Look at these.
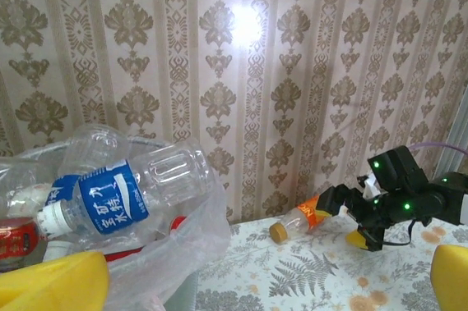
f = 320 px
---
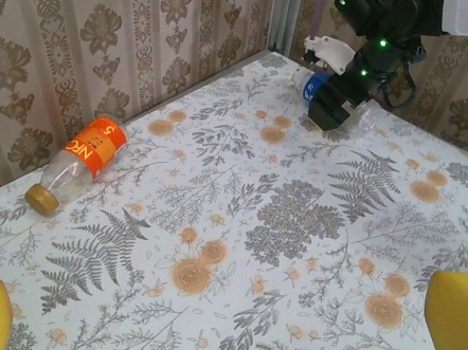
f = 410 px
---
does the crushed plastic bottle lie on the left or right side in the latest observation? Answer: left
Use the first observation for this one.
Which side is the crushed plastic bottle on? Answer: left
